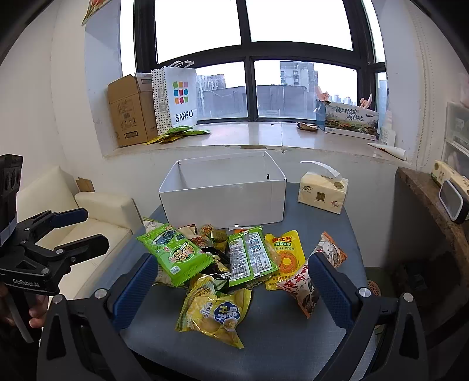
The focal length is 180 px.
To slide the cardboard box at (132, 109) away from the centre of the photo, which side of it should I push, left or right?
right
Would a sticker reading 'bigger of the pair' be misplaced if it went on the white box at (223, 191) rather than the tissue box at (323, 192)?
no
